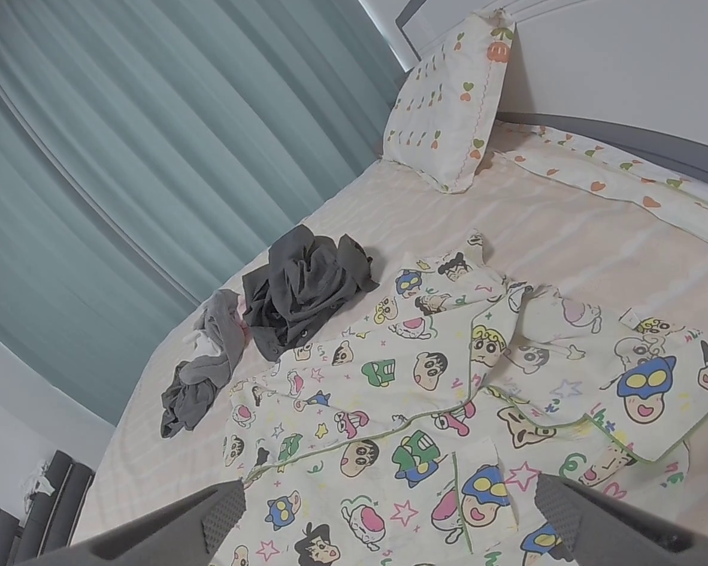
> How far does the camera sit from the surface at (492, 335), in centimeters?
Its depth is about 27.2cm.
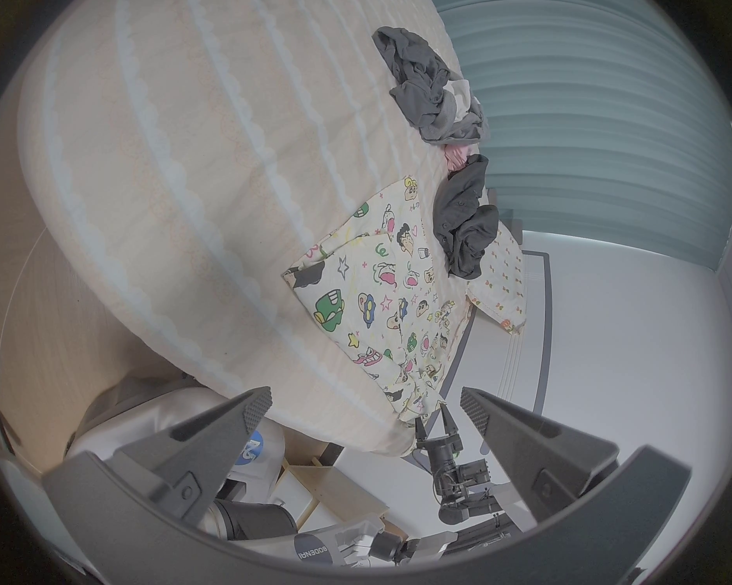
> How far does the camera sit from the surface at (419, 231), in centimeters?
Its depth is about 39.0cm.
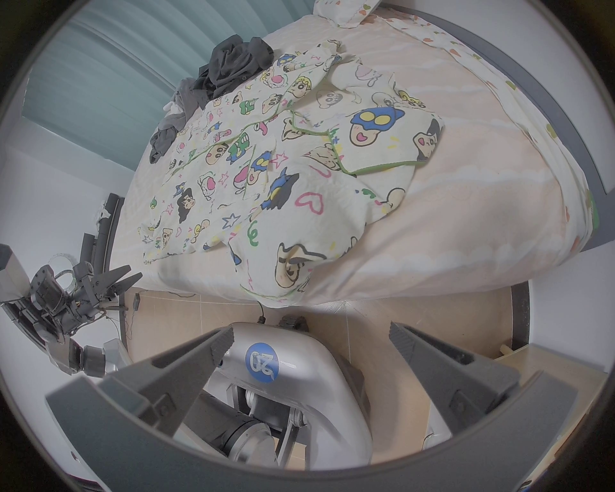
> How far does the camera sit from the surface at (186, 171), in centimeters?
Its depth is about 28.5cm.
